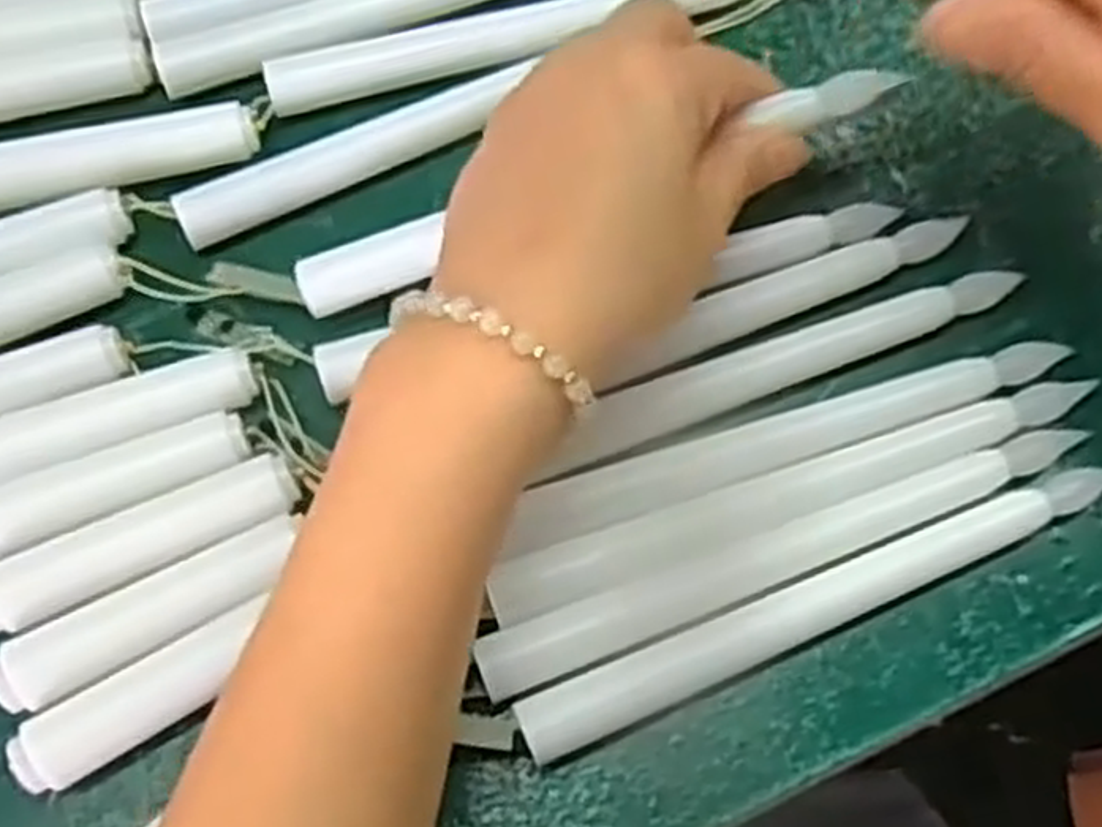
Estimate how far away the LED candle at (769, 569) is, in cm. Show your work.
Opposite edges: (481, 674), (1073, 440)
Actual size ≈ 16.9 cm
Size in the image = √((1073 - 481)² + (674 - 440)²) = 637 px
Focal length ≈ 1220 px
Depth = focal length × actual size / size in the image = 1220 × 16.9 / 637 = 32.4 cm
